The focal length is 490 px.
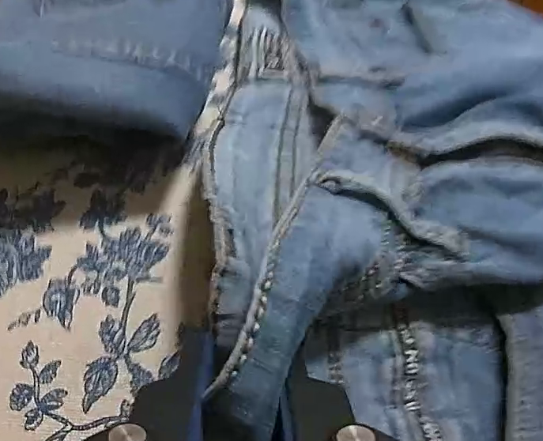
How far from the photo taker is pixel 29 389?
0.419ft

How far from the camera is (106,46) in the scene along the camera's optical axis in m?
0.182

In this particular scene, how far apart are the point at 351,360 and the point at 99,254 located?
0.096 meters

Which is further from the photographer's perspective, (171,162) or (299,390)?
(171,162)

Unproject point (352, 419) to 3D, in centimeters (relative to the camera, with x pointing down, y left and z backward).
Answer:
(3.7, -1.5, -8.4)

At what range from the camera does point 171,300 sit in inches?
6.26

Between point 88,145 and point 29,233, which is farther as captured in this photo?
point 88,145

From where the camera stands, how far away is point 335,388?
0.093m

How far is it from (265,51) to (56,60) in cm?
15.1

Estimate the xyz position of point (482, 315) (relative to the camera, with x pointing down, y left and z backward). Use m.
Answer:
(0.032, -0.072, -0.154)

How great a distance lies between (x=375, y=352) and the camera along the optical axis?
0.141 metres

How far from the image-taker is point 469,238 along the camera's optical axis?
0.521 feet

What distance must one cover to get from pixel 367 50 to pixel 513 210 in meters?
0.161

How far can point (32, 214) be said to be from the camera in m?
0.179

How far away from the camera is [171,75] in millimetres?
185

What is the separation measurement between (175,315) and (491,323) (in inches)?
4.19

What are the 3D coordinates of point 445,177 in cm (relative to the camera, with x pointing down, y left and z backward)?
(-1.7, -7.0, -18.8)

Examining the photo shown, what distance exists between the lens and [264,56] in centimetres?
28.3

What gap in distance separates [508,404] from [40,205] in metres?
0.185

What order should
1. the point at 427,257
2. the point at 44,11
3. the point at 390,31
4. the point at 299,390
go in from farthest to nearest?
the point at 390,31
the point at 44,11
the point at 427,257
the point at 299,390

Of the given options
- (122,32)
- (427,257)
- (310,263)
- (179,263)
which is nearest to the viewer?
(310,263)

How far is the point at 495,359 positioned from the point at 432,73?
0.179 m

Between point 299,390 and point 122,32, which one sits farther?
point 122,32
